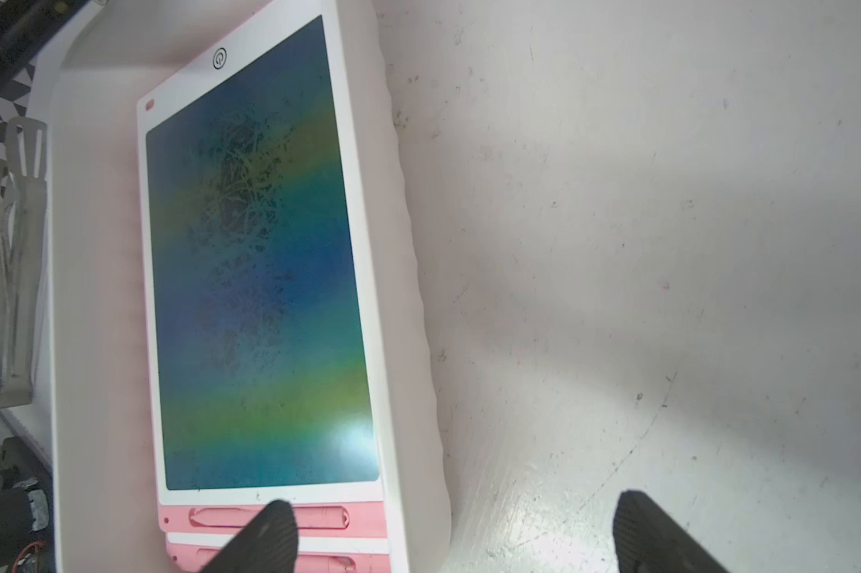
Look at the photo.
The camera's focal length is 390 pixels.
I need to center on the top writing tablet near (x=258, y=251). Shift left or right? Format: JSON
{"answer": "left"}
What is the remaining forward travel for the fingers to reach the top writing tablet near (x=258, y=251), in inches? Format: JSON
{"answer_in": 5}
